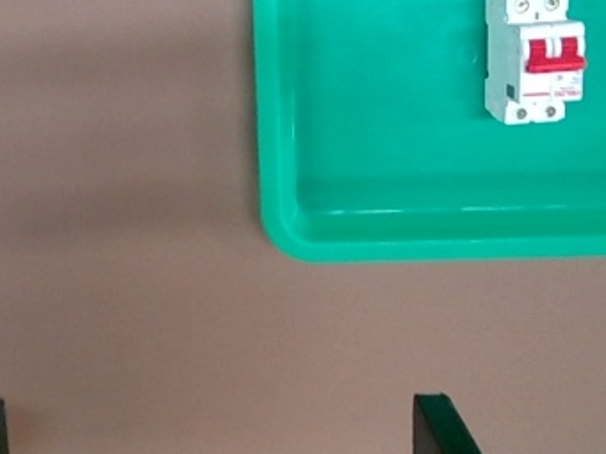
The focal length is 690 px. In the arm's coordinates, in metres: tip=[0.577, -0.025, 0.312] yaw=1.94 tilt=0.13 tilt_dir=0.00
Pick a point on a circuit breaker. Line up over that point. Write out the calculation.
Circuit breaker: at (539, 43)
Where the gripper would land: (255, 138)
Offset right in the image ≈ 0.160 m
Offset up in the image ≈ 0.068 m
Image right, in the arm's axes = (cos(yaw), sin(yaw)) = (cos(1.94), sin(1.94)) = (-0.361, 0.933)
Image up, in the arm's axes = (-sin(yaw), cos(yaw)) = (-0.933, -0.361)
Move = offset right × image right + offset up × image up = 0.160 × (-0.361, 0.933) + 0.068 × (-0.933, -0.361) = (-0.121, 0.125) m
Target = tip + move = (0.577, -0.025) + (-0.121, 0.125) = (0.456, 0.100) m
Length of the move = √((-0.121)² + 0.125²) = 0.174 m
Lined up before the move (within 0.02 m)? 0.174 ≥ 0.02, so no
